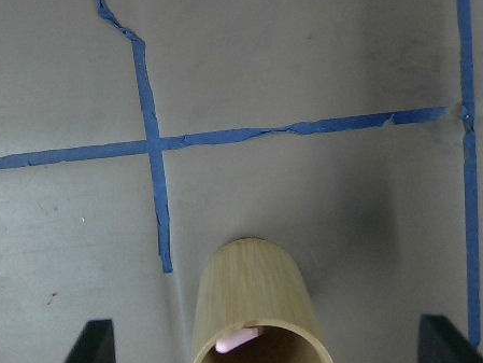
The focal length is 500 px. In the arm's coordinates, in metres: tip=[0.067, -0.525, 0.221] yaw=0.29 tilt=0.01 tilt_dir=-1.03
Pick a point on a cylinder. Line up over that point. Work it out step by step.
Cylinder: pixel (259, 344)
Spot straight below the gripper: (243, 196)
Gap right in the image ≈ 0.010 m
Gap up in the image ≈ -0.106 m
Image right, in the arm's axes = (cos(yaw), sin(yaw)) = (cos(0.29), sin(0.29)) = (0.958, 0.286)
Image up, in the arm's axes = (-sin(yaw), cos(yaw)) = (-0.286, 0.958)
Move = gap right · image right + gap up · image up = 0.010 · (0.958, 0.286) + (-0.106) · (-0.286, 0.958) = (0.040, -0.099) m
New position = tip + move = (0.067, -0.525) + (0.040, -0.099) = (0.107, -0.624) m
Length of the move = √(0.040² + (-0.099)²) = 0.107 m
Already lined up (within 0.02 m)? 0.107 ≥ 0.02, so no
